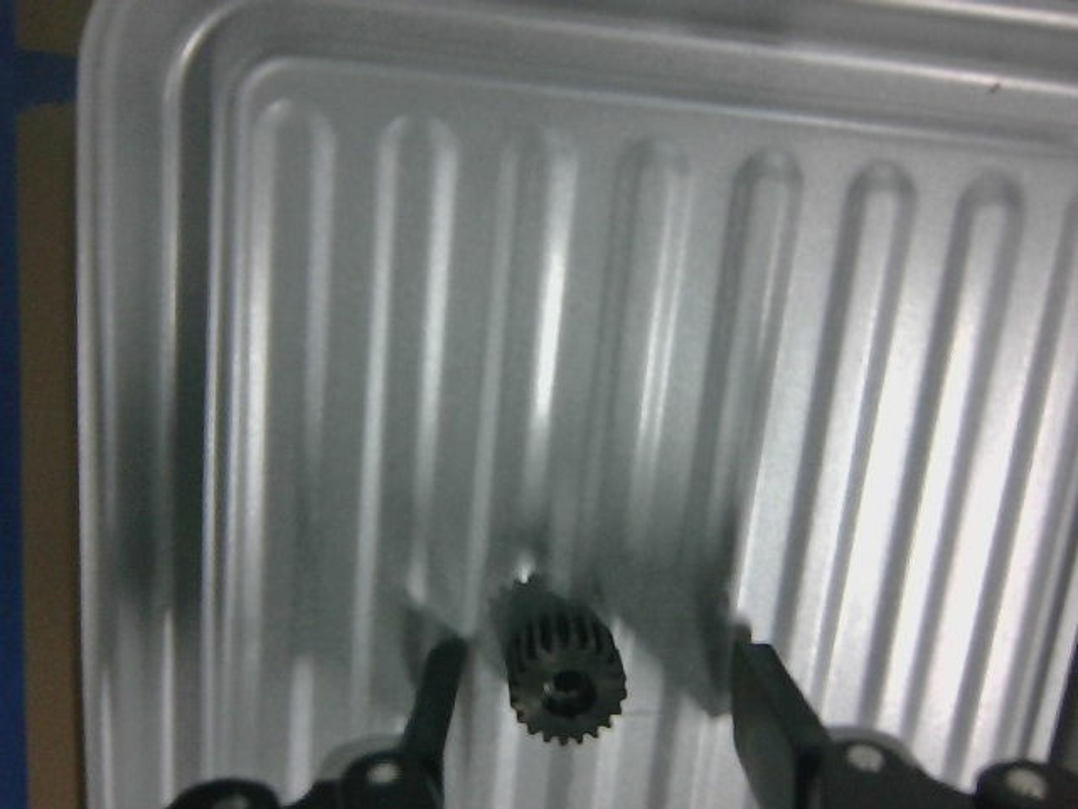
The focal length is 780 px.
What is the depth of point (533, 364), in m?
0.141
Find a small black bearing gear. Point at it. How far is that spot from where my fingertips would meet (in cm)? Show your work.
Where the fingertips would meet: pixel (600, 686), depth ≈ 16.0 cm
Small black bearing gear: pixel (563, 661), depth ≈ 14.2 cm
Forward = object depth − fingertip depth = 14.2 − 16.0 = -1.8 cm
Right of the fingertips ≈ -0.8 cm
Down from the fingertips ≈ -1.1 cm
Distance = √(forward² + right² + down²) = √((-1.8)² + (-0.8)² + (-1.1)²) = 2.3 cm
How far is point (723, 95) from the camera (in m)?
0.134
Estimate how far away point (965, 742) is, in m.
0.162
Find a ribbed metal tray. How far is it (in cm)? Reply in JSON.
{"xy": [676, 312], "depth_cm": 14.1}
